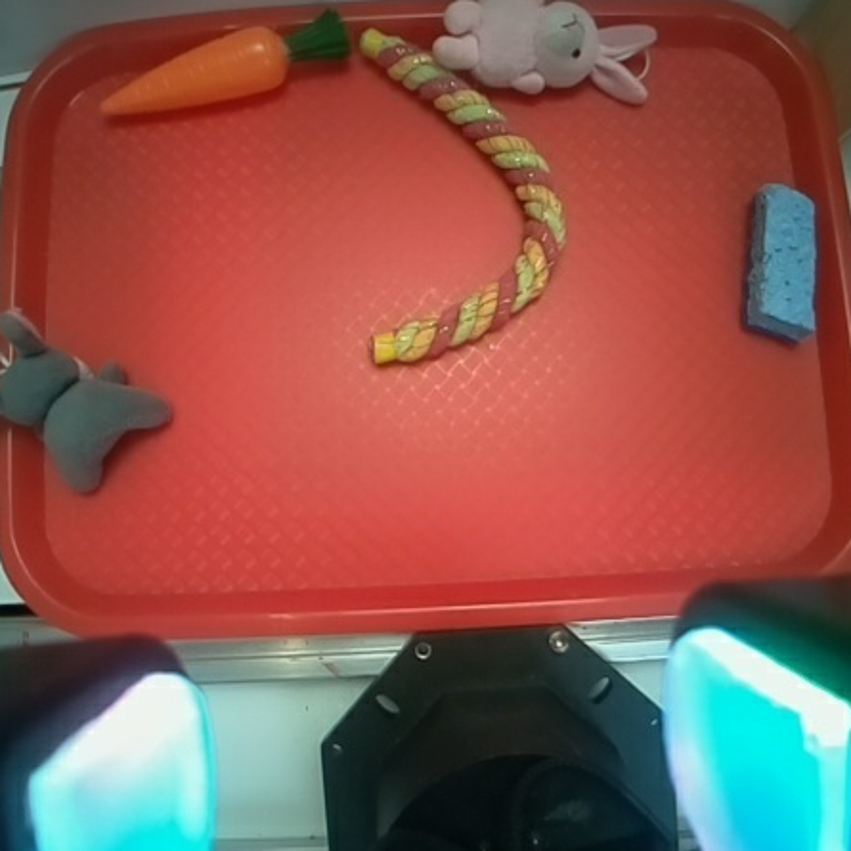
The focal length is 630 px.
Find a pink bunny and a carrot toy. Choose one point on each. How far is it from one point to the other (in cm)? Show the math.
Pink bunny: pixel (544, 39), depth ≈ 28.1 cm
Carrot toy: pixel (209, 69), depth ≈ 28.8 cm
Offset in the image plane ≈ 15.8 cm
Depth offset = 28.8 - 28.1 = 0.7 cm
Total distance = √(offset in the image plane² + depth offset²) = √(15.8² + 0.7²) = 15.8 cm
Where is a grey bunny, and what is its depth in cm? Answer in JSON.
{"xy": [65, 406], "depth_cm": 26.9}
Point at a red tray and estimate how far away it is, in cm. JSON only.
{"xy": [440, 542], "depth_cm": 29.1}
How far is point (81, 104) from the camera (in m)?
0.304
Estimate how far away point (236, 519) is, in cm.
29.0
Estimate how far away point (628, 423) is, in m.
0.298
